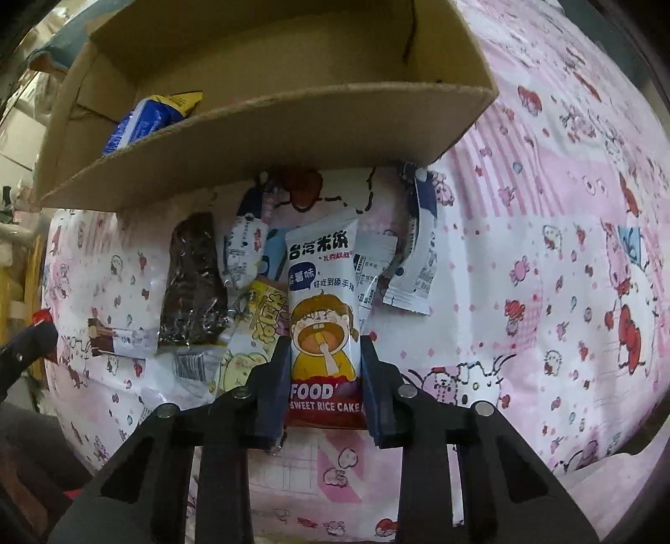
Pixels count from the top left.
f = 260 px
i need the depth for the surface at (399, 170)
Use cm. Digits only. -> 14.7
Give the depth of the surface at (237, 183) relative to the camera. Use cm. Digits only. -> 16.3
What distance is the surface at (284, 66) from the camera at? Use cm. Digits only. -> 15.3
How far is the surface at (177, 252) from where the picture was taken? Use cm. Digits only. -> 15.4
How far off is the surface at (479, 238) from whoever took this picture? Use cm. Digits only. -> 13.2
